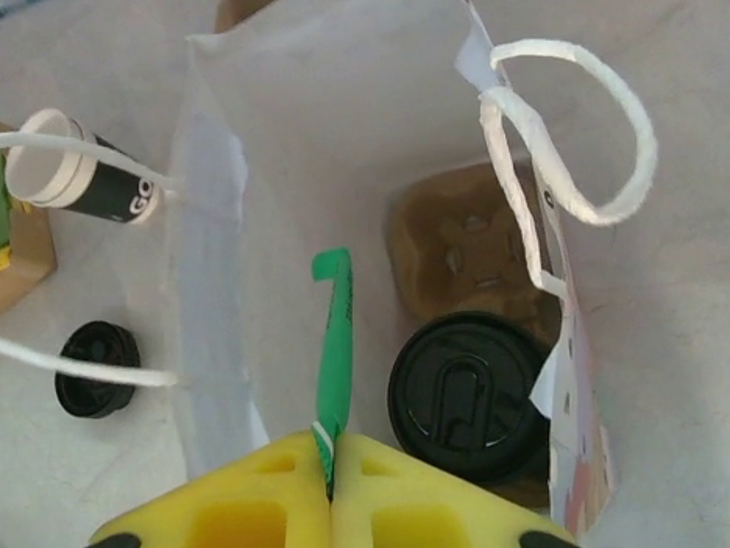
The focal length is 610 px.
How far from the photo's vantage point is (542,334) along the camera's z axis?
38.8 cm

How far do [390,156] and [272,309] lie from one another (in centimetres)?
14.6

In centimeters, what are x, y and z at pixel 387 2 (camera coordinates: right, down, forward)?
(0.9, -11.1, 24.5)

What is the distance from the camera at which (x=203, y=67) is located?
0.257 metres

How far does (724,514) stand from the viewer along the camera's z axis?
36.8 centimetres

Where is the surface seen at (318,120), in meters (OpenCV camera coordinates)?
(-0.025, -0.083, 0.329)

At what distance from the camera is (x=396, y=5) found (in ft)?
0.810

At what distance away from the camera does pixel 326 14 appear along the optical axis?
0.825 feet

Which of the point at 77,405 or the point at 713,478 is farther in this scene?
the point at 77,405

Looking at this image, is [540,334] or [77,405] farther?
[77,405]

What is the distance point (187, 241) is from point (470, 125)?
19.3 cm

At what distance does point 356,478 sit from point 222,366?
0.183 metres

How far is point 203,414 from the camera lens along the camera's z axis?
22.9cm

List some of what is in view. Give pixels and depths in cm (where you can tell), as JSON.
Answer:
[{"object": "green stick", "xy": [334, 330]}, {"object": "takeout coffee", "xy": [465, 395], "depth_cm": 31.1}, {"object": "paper bag", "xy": [297, 94], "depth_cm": 30.2}, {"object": "cardboard carrier", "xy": [459, 236], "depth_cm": 45.5}]

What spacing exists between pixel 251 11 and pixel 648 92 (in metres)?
0.362

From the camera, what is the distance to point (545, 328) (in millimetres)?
391

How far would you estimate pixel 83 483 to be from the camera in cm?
58.2
